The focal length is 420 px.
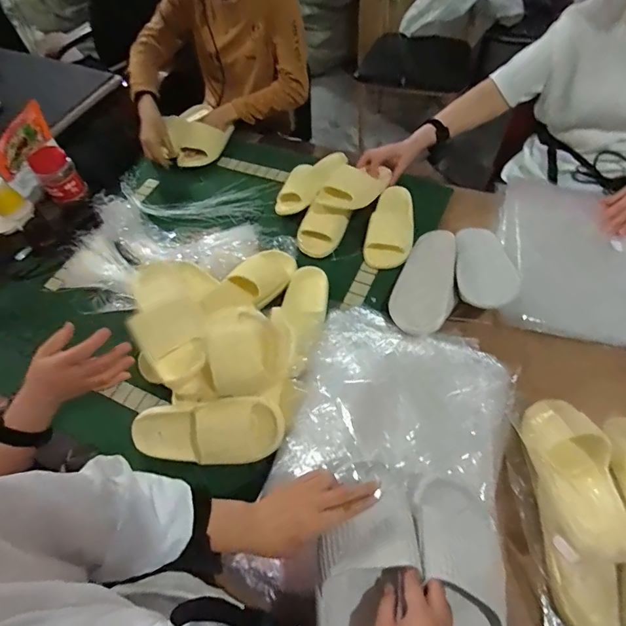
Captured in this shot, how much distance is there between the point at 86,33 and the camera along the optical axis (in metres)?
1.588

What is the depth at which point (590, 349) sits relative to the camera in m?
0.713

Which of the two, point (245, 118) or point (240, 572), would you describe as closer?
point (240, 572)

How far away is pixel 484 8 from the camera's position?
1.578 meters

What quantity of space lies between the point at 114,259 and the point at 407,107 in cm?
167.3

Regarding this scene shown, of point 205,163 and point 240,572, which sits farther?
point 205,163

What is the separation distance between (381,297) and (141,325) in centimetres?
45.6

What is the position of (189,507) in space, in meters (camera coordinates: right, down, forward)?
(-0.125, 0.197, 0.420)

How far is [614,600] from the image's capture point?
0.543 metres

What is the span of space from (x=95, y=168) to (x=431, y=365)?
0.978 m

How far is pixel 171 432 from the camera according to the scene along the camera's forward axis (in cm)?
68.9

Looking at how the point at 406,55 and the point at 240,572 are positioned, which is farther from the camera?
the point at 406,55

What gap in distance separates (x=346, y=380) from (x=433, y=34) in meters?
1.658

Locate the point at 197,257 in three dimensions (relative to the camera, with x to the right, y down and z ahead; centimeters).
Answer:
(-24.4, -11.8, 87.8)

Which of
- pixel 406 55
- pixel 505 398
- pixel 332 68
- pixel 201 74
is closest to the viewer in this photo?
pixel 505 398

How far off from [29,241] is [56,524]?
81.9 centimetres

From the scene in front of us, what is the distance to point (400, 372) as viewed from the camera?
657 mm

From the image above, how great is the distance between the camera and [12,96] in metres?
1.179

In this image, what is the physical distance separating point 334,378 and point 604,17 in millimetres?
949

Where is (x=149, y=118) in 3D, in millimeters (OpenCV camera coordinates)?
(-422, -503, 1074)

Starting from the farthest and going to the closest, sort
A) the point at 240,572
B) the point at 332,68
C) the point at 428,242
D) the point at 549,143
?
the point at 332,68, the point at 549,143, the point at 428,242, the point at 240,572

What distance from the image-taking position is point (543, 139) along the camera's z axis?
1.083 m

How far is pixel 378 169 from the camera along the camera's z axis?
973 mm
